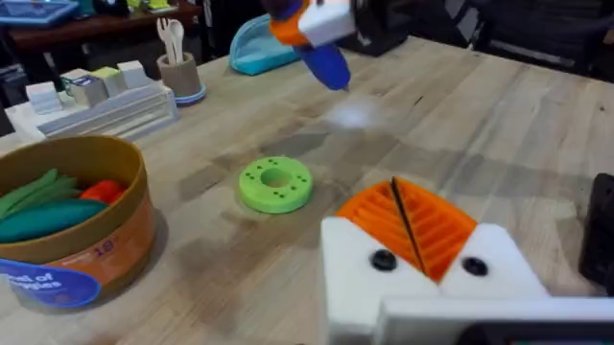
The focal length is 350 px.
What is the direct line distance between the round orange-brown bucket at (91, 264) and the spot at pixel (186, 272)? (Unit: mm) The distance separating the round orange-brown bucket at (91, 264) and the spot at pixel (186, 272) is roughly 86 millimeters.
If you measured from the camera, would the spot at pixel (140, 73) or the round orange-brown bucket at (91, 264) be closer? Between the spot at pixel (140, 73) and the round orange-brown bucket at (91, 264), the one that comes first in depth is the round orange-brown bucket at (91, 264).
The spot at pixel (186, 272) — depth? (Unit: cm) The spot at pixel (186, 272) lies at roughly 33.5 centimeters from the camera.
